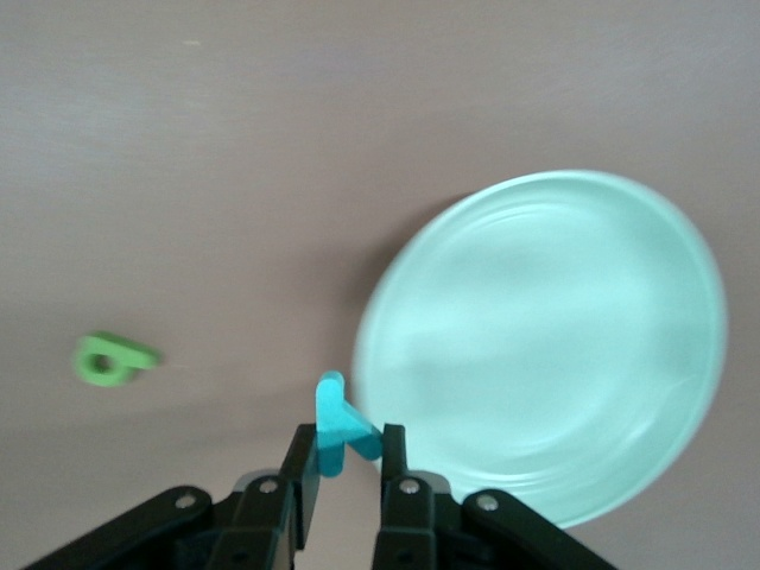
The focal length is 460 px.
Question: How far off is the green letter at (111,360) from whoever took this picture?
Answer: Its depth is about 22.7 centimeters.

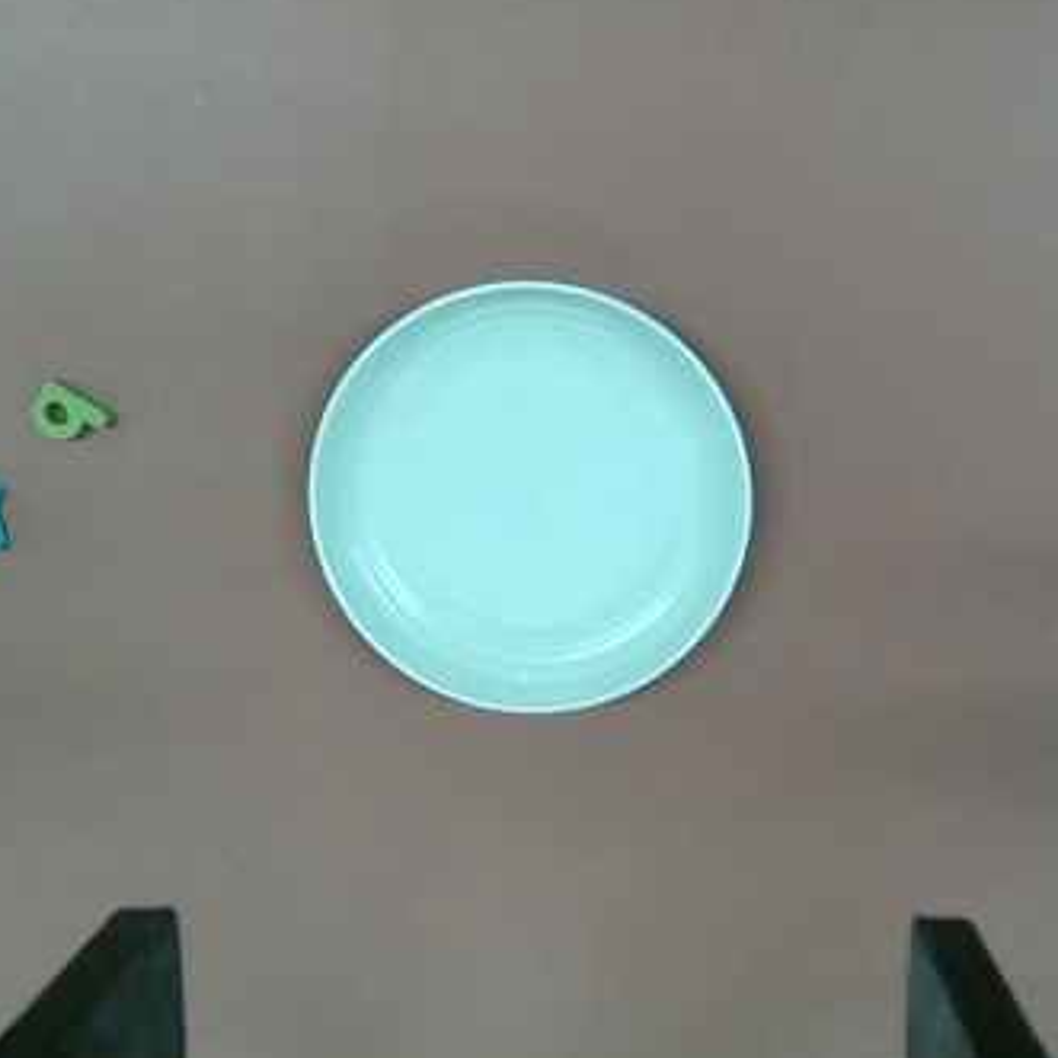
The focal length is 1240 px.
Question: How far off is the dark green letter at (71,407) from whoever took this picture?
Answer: Its depth is about 56.7 centimeters.

